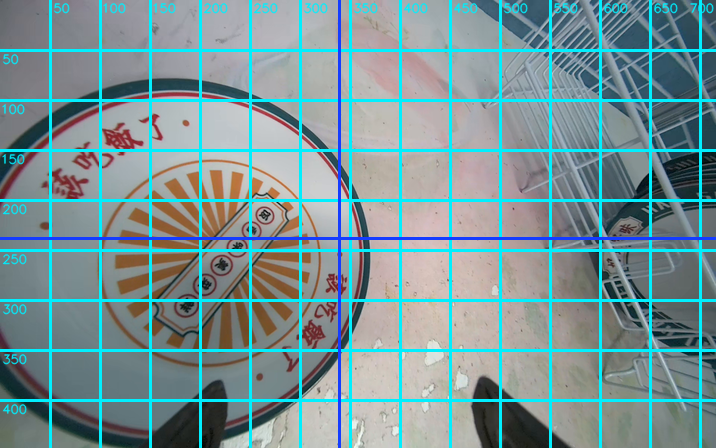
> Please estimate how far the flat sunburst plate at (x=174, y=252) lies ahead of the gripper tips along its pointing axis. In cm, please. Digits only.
6.1
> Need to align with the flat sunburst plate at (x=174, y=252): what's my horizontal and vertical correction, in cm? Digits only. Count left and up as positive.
[9.4, 2.3]
